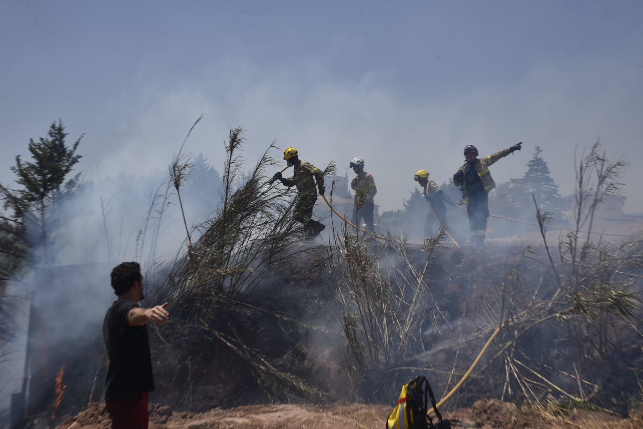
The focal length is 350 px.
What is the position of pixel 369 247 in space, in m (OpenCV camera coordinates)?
(0.95, 0.66, 6.99)

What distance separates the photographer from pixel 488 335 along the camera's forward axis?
5.24 metres

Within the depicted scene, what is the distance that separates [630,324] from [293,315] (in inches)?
175

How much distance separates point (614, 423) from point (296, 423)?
3110mm

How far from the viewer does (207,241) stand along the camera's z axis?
523 centimetres

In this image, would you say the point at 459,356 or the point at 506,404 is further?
the point at 459,356

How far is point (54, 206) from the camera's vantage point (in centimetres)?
980

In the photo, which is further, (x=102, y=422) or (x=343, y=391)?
(x=343, y=391)

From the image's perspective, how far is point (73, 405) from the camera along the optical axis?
4816 millimetres

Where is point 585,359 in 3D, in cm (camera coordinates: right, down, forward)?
(344, 188, 458)

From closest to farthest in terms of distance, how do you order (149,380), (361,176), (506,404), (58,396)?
(149,380)
(506,404)
(58,396)
(361,176)

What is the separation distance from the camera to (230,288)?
5.22 m

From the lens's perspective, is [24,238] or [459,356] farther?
[24,238]

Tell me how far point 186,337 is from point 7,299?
19.0 ft

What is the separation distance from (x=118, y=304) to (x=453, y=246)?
7.44 metres

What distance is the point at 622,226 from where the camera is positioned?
59.3 feet

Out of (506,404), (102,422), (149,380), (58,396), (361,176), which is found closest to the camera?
(149,380)

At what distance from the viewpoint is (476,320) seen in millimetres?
5852

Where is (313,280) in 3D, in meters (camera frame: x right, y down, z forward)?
(-0.14, 1.17, 6.25)

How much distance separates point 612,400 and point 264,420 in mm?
4401

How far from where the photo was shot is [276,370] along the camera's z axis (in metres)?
4.79

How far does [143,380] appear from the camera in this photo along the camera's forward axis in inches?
97.6

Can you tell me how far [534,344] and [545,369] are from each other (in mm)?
404
